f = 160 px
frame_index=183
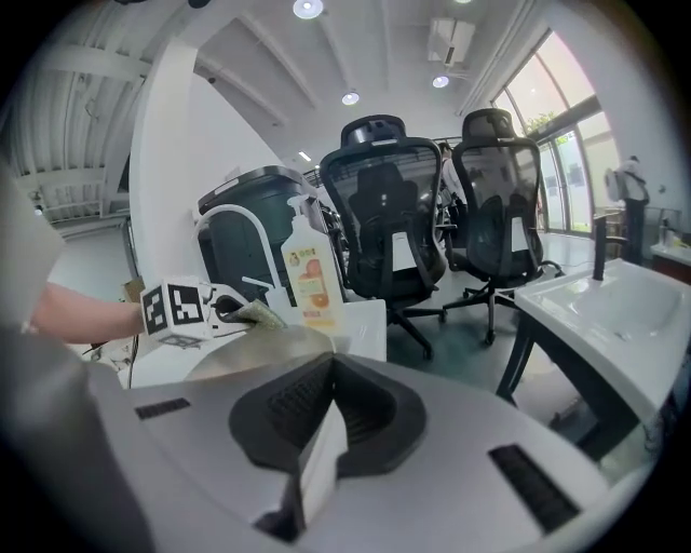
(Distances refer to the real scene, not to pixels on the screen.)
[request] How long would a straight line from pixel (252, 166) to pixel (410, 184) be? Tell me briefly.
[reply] 236.1 cm
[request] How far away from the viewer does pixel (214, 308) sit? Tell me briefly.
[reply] 22.8 cm or so.
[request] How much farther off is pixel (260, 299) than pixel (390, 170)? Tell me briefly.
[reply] Looks like 11.8 cm.
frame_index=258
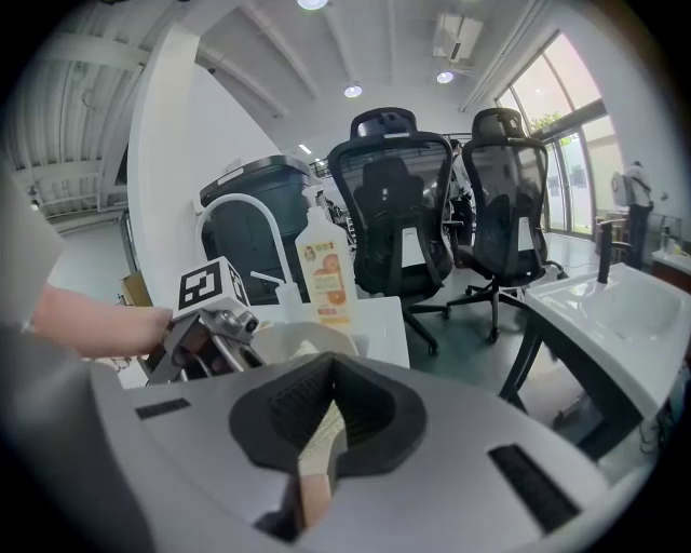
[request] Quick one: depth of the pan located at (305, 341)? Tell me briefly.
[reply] It's 33.8 cm away.
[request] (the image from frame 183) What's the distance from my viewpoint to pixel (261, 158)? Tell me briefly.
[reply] Depth: 219.1 cm.
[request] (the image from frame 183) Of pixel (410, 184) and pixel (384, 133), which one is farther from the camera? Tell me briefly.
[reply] I think pixel (410, 184).
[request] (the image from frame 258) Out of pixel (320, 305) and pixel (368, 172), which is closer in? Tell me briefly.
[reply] Pixel (320, 305) sits closer.
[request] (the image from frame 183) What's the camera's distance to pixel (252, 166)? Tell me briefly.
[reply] Its depth is about 193.8 cm.
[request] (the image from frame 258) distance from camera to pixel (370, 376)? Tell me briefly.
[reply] Estimated at 7.4 cm.
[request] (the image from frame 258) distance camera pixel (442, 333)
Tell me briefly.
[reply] Around 87.1 cm.
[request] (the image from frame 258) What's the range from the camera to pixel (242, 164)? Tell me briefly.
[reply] Close to 168.6 cm.
